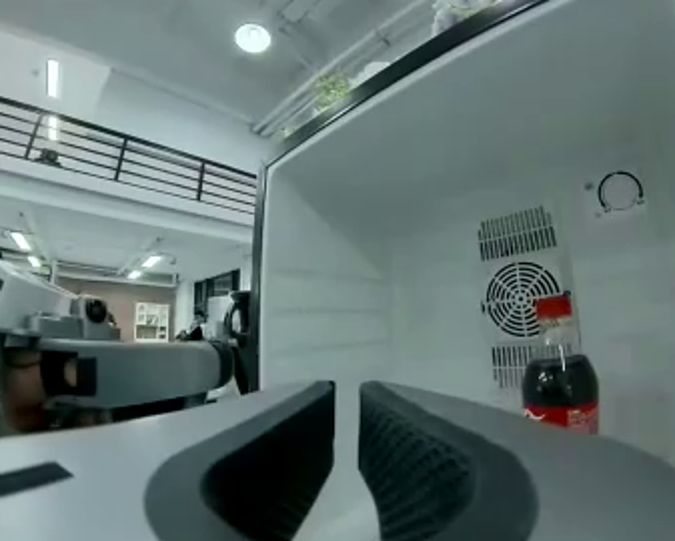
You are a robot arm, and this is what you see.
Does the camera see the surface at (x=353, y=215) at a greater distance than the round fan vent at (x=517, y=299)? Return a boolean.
true
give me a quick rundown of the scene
Wrist view with two dark gripper fingers pointing into an open white fridge-like compartment, where a dark drink bottle with a red cap and red label stands near a vented back wall. To the left is a grey robot arm-like machine in a large indoor space with ceiling lights and an upper level with a black railing.
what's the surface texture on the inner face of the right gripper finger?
It has a dark, ridged, grid-like grip texture.
